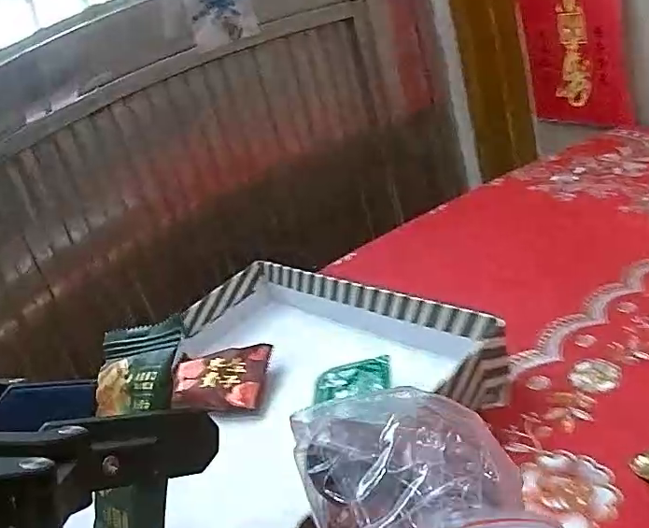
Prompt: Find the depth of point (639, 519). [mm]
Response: 190 millimeters

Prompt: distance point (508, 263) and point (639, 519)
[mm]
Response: 238 millimeters

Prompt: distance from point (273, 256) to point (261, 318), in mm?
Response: 274 millimeters

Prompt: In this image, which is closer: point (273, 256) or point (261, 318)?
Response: Point (261, 318)

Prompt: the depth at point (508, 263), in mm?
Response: 404 millimeters

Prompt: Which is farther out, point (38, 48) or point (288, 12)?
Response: Point (288, 12)

